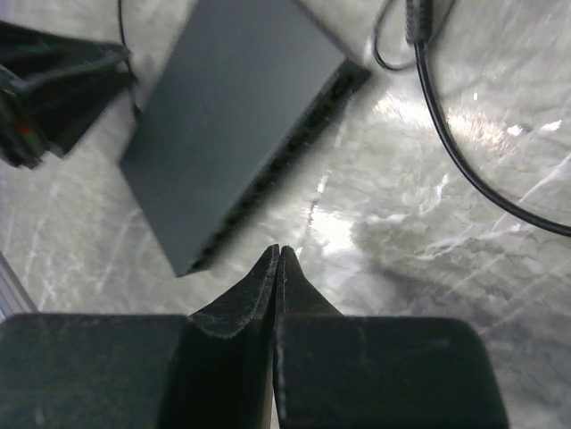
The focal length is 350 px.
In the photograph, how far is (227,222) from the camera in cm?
19.3

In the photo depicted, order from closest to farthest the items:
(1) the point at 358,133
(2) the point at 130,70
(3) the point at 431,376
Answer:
(3) the point at 431,376 → (1) the point at 358,133 → (2) the point at 130,70

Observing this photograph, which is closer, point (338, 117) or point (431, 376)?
point (431, 376)

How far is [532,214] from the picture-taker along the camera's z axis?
0.408 feet

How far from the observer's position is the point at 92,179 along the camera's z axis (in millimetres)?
326

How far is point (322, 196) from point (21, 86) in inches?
6.83

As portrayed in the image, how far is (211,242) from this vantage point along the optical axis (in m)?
0.203

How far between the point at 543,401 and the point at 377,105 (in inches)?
5.22

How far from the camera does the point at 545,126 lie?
0.398ft

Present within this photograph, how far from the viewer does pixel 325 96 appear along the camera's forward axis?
150mm

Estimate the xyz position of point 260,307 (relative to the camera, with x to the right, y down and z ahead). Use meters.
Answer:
(-0.007, 0.023, 0.083)

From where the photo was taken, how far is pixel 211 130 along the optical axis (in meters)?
0.186

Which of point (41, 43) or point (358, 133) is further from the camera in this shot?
point (41, 43)

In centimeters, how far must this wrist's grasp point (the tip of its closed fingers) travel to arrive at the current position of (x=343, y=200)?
4.4

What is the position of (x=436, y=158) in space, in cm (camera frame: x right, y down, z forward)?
(5.9, -2.2, 14.4)

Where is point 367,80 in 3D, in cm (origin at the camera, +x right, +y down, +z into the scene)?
(3.4, -6.0, 15.9)

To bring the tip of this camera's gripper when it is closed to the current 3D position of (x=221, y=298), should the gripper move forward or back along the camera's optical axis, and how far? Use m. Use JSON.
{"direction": "back", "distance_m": 0.058}

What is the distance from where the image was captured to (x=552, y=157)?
0.396 ft

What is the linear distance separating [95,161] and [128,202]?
0.213ft

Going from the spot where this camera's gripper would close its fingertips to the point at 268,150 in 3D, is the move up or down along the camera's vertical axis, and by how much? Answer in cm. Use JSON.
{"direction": "up", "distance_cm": 4.7}

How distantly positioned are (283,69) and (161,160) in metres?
0.103

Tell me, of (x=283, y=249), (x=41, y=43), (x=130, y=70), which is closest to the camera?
(x=283, y=249)

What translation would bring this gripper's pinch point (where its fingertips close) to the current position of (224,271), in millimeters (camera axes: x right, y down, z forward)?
(-38, 19, 76)

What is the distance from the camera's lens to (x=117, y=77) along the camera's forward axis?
25.9cm

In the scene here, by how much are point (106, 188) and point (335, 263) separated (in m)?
0.236

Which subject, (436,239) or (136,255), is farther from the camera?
(136,255)

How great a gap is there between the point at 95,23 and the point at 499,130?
0.331m
